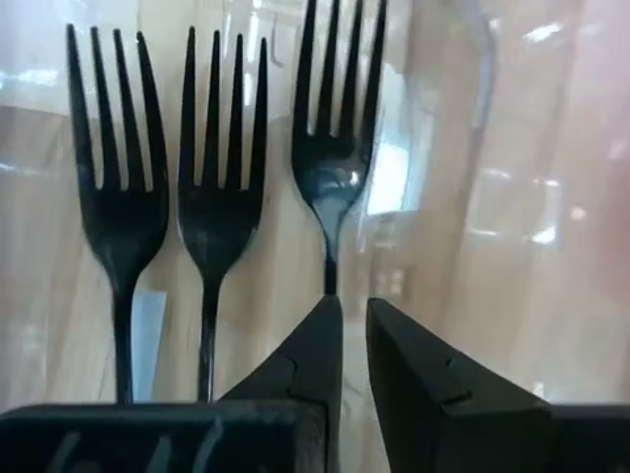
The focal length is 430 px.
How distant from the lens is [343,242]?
5.12 inches

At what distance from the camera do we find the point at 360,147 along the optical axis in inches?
4.88

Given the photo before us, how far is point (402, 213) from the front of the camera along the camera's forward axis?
0.131m

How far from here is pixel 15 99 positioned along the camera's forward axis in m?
0.111

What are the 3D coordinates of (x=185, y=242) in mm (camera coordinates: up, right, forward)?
(-2, -36, 119)

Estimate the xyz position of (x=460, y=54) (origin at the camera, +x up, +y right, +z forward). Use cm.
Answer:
(5.4, 4.3, 12.7)

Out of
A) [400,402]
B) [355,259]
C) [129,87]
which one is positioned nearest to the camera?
[400,402]

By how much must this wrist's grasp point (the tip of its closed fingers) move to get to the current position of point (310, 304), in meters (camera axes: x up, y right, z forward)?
(-0.001, -0.012, 0.022)

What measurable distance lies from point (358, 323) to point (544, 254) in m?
0.066

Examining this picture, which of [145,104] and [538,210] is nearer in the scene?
[145,104]

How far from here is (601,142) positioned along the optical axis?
137 mm

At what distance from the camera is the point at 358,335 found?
0.135m

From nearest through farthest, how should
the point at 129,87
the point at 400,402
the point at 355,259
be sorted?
1. the point at 400,402
2. the point at 129,87
3. the point at 355,259

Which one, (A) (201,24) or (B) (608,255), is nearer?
(A) (201,24)

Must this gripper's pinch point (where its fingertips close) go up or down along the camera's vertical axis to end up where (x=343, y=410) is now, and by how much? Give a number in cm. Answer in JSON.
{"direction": "down", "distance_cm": 3.7}

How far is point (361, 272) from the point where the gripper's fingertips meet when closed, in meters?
0.025

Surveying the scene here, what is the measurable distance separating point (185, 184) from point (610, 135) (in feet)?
0.442

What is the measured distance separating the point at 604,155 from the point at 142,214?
14.5 cm

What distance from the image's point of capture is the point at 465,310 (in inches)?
5.49

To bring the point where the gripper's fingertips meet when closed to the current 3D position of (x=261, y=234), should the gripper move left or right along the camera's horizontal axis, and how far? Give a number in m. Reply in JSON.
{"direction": "left", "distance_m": 0.026}

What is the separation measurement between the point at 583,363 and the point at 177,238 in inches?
5.67

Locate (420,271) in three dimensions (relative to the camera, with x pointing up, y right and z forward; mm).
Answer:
(-11, 34, 135)

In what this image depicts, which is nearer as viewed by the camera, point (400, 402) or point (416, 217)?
point (400, 402)

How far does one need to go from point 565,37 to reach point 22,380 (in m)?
0.192

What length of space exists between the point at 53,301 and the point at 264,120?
7.9 centimetres

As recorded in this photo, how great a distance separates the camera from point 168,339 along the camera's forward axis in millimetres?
125

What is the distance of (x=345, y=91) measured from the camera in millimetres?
121
